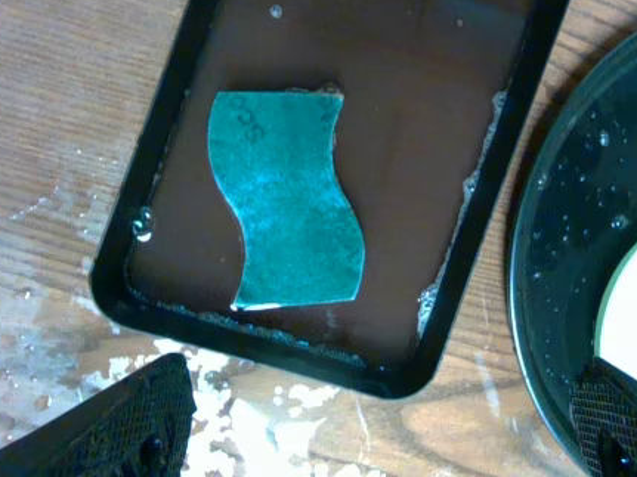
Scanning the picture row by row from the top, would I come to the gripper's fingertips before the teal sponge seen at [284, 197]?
no
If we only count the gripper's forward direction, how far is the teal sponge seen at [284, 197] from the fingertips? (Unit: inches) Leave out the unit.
7
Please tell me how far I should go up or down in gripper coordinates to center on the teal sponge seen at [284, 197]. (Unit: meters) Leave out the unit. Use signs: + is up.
-0.04
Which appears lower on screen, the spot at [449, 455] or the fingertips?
the spot at [449, 455]
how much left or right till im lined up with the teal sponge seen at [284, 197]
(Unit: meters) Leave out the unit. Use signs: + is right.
-0.06
